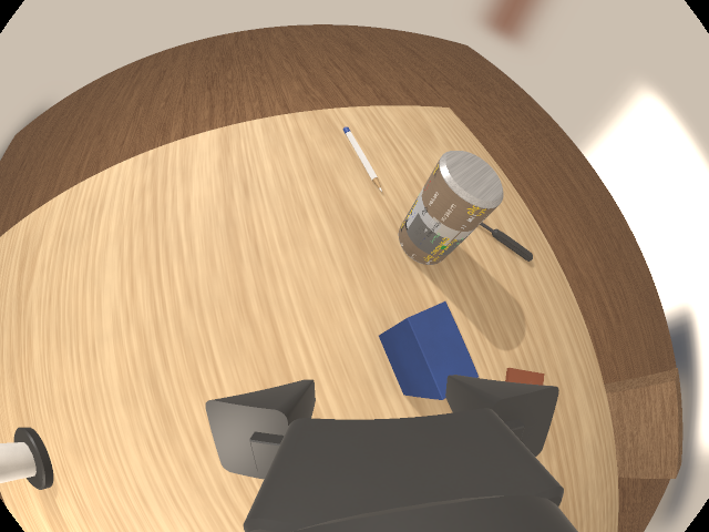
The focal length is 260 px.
**How much farther into the scene does the pencil seen at (362, 157) lie than the box seen at (427, 353)?**
Just about 0.166 m.

**How much farther into the scene does the screwdriver seen at (510, 243) lie than the can seen at (450, 206)?**
Just about 0.119 m.

**How much farther into the scene does the spot at pixel (421, 164) lie than the spot at pixel (221, 499)?**
Just about 0.210 m.

**How much farther into the scene does the spot at pixel (545, 231) lie than the spot at pixel (267, 258)?**
Just about 1.470 m.

**What's the length of the vector from the spot at pixel (421, 164) to the pencil seen at (362, 157)?**
About 0.094 m.

**What's the depth to the spot at pixel (111, 217)?**
Approximately 0.248 m.

